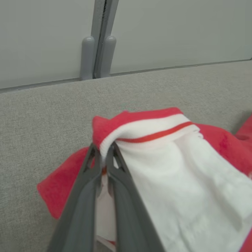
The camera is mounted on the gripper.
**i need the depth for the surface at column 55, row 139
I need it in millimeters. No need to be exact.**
196

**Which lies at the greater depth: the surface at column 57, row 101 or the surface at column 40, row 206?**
surface at column 57, row 101

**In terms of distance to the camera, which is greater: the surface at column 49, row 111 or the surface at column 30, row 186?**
surface at column 49, row 111

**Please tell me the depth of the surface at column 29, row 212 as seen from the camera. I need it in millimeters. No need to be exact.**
147

